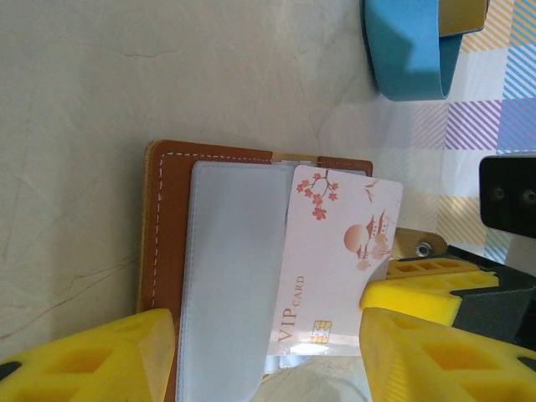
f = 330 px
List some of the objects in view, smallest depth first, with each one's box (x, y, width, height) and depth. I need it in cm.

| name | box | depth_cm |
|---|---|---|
| brown leather wallet | [137, 140, 236, 262] | 8.6 |
| blue container | [364, 0, 98, 101] | 20.1 |

